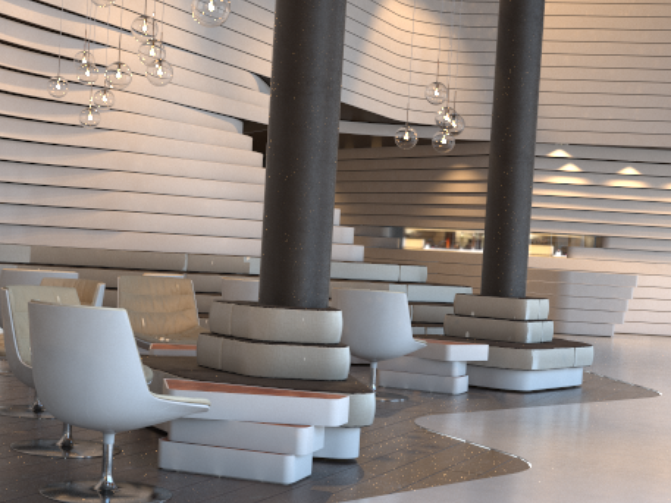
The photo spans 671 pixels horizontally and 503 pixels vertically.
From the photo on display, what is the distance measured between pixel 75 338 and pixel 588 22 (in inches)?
588

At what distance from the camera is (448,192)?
20327 mm

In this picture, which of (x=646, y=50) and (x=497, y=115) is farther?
(x=646, y=50)

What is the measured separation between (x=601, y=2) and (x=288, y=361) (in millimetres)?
13328

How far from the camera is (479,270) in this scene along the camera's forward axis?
19833mm

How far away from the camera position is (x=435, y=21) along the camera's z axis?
738 inches

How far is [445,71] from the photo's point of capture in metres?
18.8

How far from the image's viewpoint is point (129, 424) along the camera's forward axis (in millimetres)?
4927

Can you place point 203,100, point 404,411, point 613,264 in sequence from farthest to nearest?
point 613,264, point 203,100, point 404,411

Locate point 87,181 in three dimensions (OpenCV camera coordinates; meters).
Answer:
(-2.22, -0.63, 11.47)

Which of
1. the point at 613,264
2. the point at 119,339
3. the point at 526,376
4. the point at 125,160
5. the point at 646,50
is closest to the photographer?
the point at 119,339

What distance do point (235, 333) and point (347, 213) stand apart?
15.3 metres

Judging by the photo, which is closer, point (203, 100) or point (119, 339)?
point (119, 339)

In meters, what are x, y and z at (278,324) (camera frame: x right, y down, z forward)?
(-0.29, 0.37, 6.53)

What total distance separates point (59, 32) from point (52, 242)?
1882 mm

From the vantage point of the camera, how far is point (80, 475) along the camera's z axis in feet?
17.8

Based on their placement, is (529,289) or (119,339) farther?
(529,289)

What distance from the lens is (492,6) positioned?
18800 mm

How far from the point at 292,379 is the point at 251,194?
20.7ft

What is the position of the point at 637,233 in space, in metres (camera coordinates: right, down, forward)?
(4.47, -0.25, 19.60)

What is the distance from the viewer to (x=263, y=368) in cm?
649

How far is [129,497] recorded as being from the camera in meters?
4.97

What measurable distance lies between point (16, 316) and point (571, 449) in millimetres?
3104
